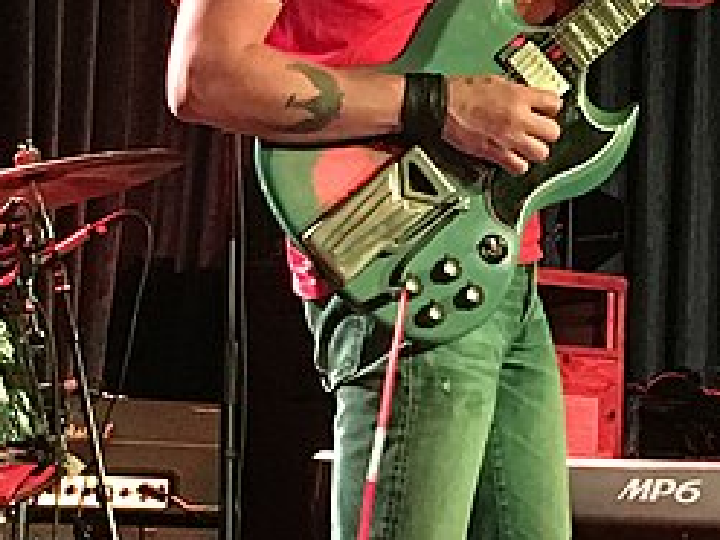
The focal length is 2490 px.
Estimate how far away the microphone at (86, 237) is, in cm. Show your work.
Edges: (39, 260), (128, 212)
True span across the view ≈ 15.4 cm
Span in pixels = √((128 − 39)² + (260 − 212)²) = 101 px
Depth = focal length × true span / span in pixels = 2490 × 15.4 / 101 = 379.7 cm
